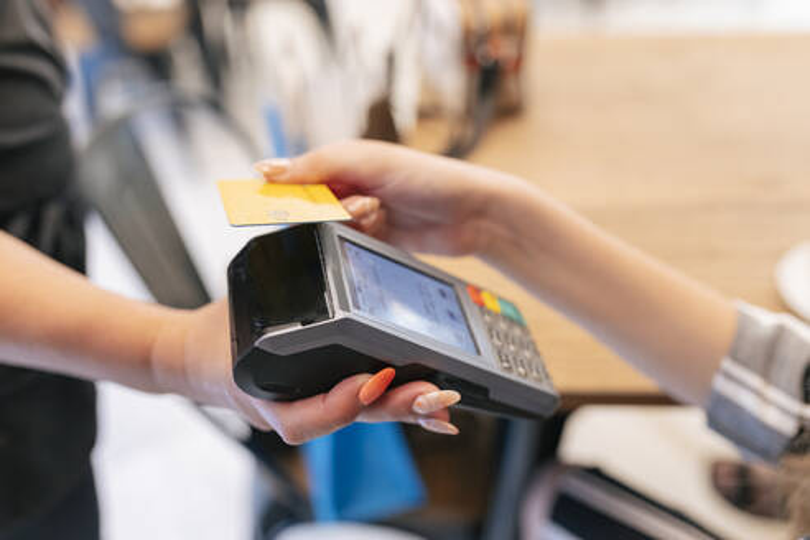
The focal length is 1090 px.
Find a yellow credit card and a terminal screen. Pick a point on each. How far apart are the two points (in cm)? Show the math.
Yellow credit card: pixel (279, 203), depth ≈ 58.8 cm
Terminal screen: pixel (407, 298), depth ≈ 62.7 cm
Gap across the image ≈ 8.7 cm
Depth gap = 62.7 - 58.8 = 3.9 cm
Total distance = √(gap across the image² + depth gap²) = √(8.7² + 3.9²) = 9.5 cm
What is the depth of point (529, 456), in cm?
86.0
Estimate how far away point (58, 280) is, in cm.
64.6
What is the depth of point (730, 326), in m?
0.764
